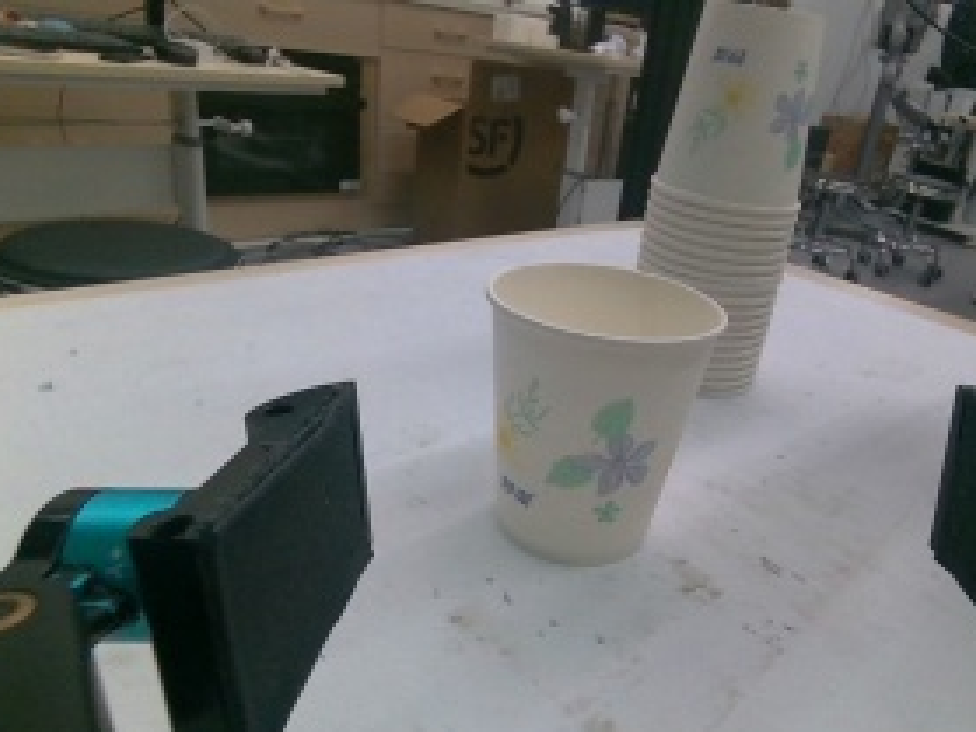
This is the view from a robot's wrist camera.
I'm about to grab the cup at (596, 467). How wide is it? 5.6 cm wide.
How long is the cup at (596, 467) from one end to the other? I'd say 10.0 cm.
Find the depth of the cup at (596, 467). That's 22.4 cm.
